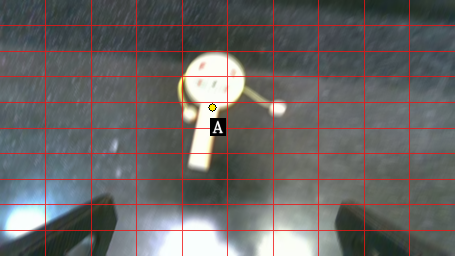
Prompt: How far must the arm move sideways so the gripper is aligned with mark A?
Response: Left 0.014 metres.

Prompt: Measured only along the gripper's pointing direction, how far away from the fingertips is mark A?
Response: Roughly 0.108 metres.

